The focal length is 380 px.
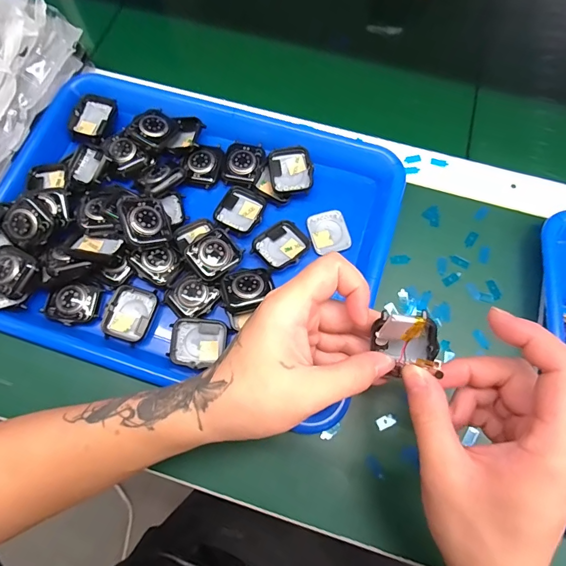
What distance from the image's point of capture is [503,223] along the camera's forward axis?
34.9 centimetres

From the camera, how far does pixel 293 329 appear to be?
0.211 m

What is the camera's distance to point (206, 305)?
31.5cm

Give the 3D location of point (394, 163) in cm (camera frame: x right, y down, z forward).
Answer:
(9.7, -10.4, 33.5)

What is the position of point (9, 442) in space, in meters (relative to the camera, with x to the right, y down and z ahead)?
(-0.174, 0.102, 0.245)

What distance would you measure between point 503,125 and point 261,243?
277 millimetres

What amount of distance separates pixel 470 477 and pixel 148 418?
176 mm

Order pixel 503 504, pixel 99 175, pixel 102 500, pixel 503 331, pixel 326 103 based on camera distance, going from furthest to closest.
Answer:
pixel 102 500, pixel 326 103, pixel 99 175, pixel 503 331, pixel 503 504

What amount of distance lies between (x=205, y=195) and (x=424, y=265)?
0.207 metres

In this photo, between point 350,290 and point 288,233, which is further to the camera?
point 288,233

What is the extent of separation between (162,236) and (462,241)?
0.262m

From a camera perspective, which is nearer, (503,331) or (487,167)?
(503,331)

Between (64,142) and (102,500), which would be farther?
(102,500)

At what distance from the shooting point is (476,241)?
13.54 inches

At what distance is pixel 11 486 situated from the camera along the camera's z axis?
0.232 metres

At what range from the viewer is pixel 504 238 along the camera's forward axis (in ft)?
1.134

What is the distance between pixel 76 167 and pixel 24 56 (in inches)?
3.65

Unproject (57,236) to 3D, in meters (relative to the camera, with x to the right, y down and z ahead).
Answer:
(-0.190, -0.039, 0.322)

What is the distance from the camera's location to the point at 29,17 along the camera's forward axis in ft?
1.043

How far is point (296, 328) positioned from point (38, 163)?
0.299 meters

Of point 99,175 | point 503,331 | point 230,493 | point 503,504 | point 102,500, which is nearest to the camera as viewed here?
point 503,504

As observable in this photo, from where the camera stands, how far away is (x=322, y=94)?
0.583 meters

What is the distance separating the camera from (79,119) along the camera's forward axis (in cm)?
36.4
